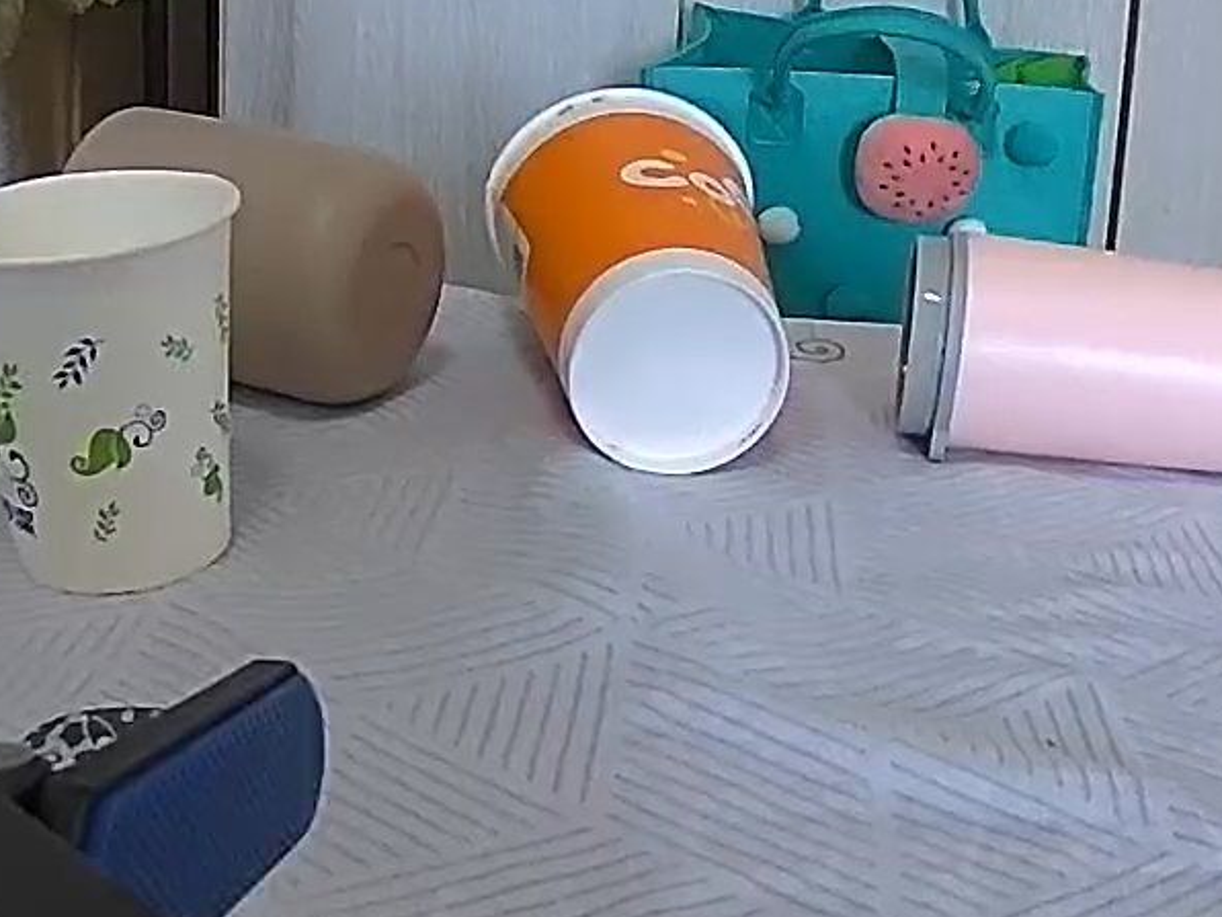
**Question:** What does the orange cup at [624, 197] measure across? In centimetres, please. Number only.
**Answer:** 6.8

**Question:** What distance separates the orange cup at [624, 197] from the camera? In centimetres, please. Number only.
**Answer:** 42.5

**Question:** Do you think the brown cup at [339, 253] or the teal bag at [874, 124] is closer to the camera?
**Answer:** brown cup

